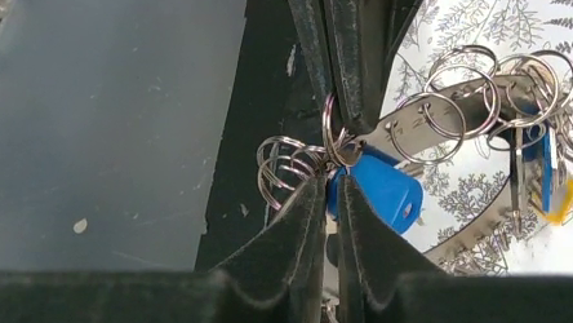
(1) Where does the blue-headed key seen at (394, 194) sit laterally compared with the fingertips, in metres?
Solution: 0.021 meters to the right.
(2) How far ahead along the tool axis is the blue-headed key seen at (394, 194) from the TCP, in metres?
Solution: Approximately 0.009 meters.
